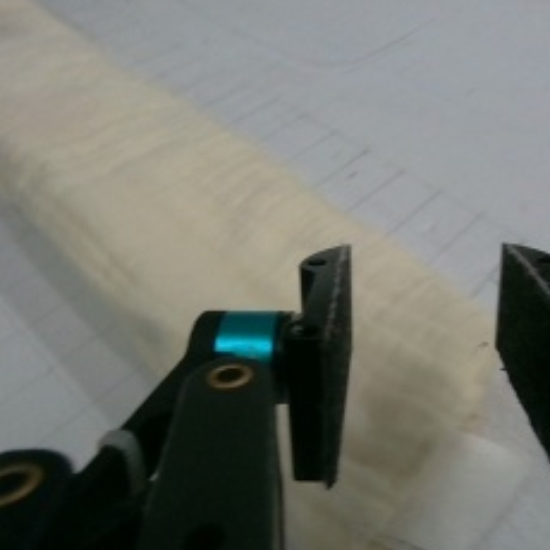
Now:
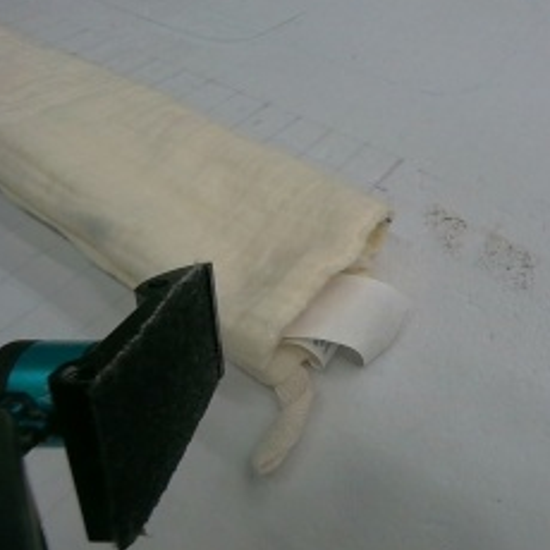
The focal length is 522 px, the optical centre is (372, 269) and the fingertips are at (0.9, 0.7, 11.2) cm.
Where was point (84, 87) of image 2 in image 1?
[165, 132]
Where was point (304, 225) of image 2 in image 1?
[406, 351]
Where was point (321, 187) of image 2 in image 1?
[430, 295]
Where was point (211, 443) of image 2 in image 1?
out of view
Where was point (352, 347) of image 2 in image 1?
out of view
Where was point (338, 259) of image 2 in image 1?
[448, 416]
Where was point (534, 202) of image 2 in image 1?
out of view
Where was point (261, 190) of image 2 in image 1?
[354, 292]
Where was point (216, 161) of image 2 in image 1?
[302, 245]
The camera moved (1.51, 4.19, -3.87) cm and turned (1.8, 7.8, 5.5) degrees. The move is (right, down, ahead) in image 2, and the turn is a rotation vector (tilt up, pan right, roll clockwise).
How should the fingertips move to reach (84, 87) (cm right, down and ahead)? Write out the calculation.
Match in image 1: (165, 132)
Lens distortion: small
Without the rotation = (165, 132) rotated by (-1.8, -7.8, -5.5) degrees = (67, 166)
Shift in y = 166 - 87 = 79 px
Pixels from centre = 166 - 269 = -103 px
Depth = (focal length * move down - pixels from centre * move ahead) / shift = (522 * 4.19 - (-103) * (-3.87)) / 79 = (2187.18 - 398.61) / 79 = 1788.57 / 79 = 22.6 cm
Right of the camera = (x - centre x) * depth / focal length = (84 - 372) * 22.6 / 522 = -12.5 cm
Down from the camera = (y - centre y) * depth / focal length = (87 - 269) * 22.6 / 522 = -7.9 cm
From the fingertips = (right, down, depth) - fingertips = (-12.5, -7.9, 22.6) - (0.9, 0.7, 11.2) = (-13.4, -8.6, 11.4) cm
Between the fingers? no
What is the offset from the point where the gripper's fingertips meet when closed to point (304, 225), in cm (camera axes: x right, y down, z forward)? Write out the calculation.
Match in image 1: (406, 351)
Lens distortion: small
Without the rotation = (406, 351) rotated by (-1.8, -7.8, -5.5) degrees = (343, 368)
Shift in y = 368 - 225 = 143 px
Pixels from centre = 368 - 269 = 99 px
Depth = (focal length * move down - pixels from centre * move ahead) / shift = (522 * 4.19 - 99 * (-3.87)) / 143 = (2187.18 - (-383.13)) / 143 = 2570.31 / 143 = 18.0 cm
Right of the camera = (x - centre x) * depth / focal length = (304 - 372) * 18.0 / 522 = -2.3 cm
Down from the camera = (y - centre y) * depth / focal length = (225 - 269) * 18.0 / 522 = -1.5 cm
From the fingertips = (right, down, depth) - fingertips = (-2.3, -1.5, 18.0) - (0.9, 0.7, 11.2) = (-3.2, -2.2, 6.8) cm
Between the fingers? no
